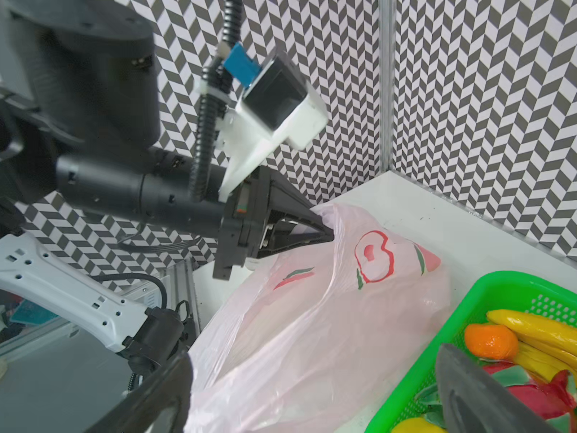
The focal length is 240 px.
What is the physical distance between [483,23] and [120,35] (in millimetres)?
630

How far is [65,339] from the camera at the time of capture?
61.7 centimetres

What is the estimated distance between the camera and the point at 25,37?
11.9cm

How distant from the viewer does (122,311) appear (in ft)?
1.209

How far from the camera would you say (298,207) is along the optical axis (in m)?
0.198

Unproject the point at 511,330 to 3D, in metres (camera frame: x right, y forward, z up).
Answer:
(0.302, 0.299, -0.145)

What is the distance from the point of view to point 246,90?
0.454 ft

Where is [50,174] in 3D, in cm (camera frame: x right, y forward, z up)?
(-15.9, 17.6, 2.6)

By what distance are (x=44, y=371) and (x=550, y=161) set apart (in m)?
1.125

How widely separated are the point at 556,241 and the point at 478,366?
0.627 meters

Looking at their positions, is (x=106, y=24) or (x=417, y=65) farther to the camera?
(x=417, y=65)

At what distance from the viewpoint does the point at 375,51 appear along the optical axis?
680 mm

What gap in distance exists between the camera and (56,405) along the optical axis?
494mm

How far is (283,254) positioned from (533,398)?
0.307 meters

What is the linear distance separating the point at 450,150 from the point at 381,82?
27.8 cm

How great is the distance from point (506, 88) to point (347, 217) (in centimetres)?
50.0

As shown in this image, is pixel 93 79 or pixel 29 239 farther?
pixel 29 239

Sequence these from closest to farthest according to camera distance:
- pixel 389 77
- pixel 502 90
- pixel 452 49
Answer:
pixel 502 90, pixel 452 49, pixel 389 77

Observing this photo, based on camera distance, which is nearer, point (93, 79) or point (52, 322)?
point (93, 79)

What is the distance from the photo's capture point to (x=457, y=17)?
1.633 ft

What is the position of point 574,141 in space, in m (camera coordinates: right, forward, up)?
(0.493, 0.386, 0.124)

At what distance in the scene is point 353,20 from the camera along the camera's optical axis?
2.052ft

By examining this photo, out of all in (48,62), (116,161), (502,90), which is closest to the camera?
(48,62)
